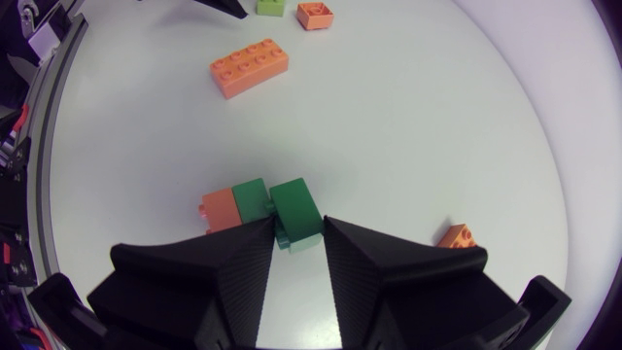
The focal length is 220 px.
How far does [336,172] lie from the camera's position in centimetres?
16.8

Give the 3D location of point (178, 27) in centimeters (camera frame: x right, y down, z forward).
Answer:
(-15.1, -16.5, 19.9)

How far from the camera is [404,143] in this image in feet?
0.613

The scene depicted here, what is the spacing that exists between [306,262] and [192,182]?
10.1cm

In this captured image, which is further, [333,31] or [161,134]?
[333,31]

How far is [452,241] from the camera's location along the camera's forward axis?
146 mm

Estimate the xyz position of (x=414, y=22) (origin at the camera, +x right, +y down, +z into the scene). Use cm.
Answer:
(18.0, -22.7, 26.9)

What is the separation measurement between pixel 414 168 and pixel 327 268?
11.4cm

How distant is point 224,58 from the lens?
6.57 inches

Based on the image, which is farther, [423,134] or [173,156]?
[423,134]

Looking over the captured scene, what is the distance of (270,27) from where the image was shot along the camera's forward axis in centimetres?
21.2

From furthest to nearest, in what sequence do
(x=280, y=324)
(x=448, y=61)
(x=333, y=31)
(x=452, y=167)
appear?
(x=448, y=61) > (x=333, y=31) > (x=452, y=167) > (x=280, y=324)

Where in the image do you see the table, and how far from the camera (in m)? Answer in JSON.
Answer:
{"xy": [436, 116], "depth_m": 0.206}

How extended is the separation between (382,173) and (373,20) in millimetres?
219

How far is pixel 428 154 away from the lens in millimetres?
188

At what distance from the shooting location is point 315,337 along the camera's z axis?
12.5cm

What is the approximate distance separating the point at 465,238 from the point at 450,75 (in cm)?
21.8

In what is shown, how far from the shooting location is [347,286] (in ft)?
0.218
